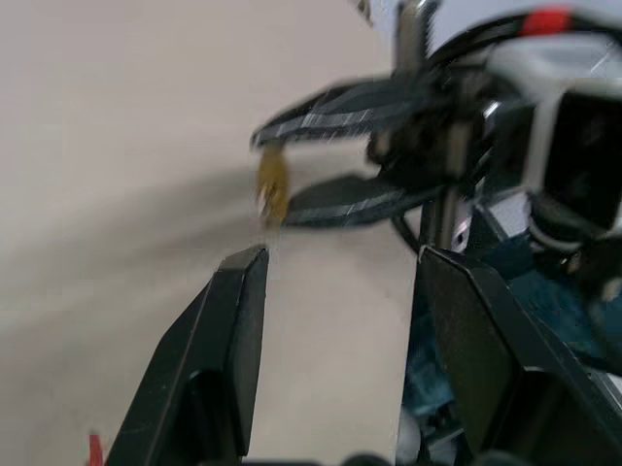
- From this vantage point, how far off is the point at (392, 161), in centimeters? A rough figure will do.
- The depth is 17 centimeters.
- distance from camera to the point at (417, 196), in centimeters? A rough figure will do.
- I'd say 15 centimeters.
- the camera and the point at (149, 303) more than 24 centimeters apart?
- Nope
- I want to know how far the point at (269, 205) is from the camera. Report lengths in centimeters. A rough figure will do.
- The point at (269, 205) sits about 12 centimeters away.
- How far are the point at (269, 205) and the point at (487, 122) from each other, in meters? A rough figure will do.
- About 0.08 meters, straight-line.
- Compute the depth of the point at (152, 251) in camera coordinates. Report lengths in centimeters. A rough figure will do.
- Around 20 centimeters.
